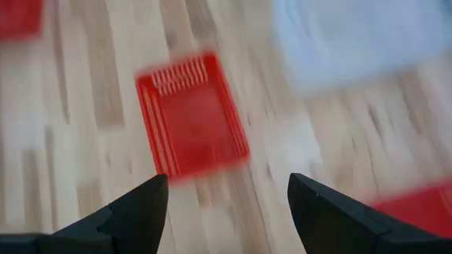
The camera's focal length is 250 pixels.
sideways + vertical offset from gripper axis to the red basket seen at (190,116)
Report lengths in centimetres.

3.2cm to the left; 4.1cm down

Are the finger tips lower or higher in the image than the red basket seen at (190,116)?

lower

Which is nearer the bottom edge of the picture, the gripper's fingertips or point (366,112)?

the gripper's fingertips

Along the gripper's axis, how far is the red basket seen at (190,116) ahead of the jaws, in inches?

10.6in

